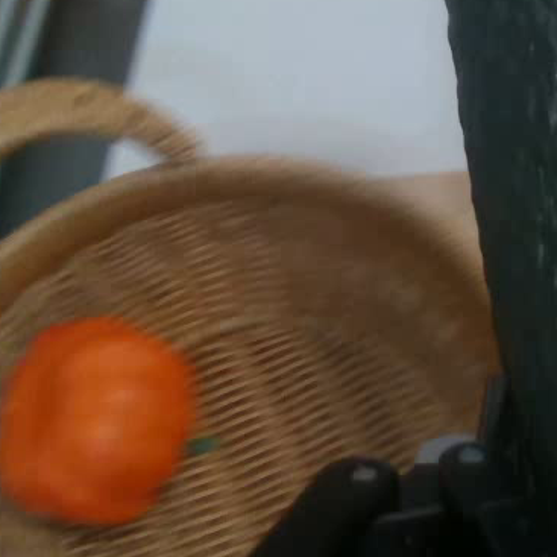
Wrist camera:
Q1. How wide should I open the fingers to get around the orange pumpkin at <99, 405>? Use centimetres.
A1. Looks like 7.2 cm.

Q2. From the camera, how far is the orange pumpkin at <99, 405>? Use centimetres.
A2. Estimated at 34.2 cm.

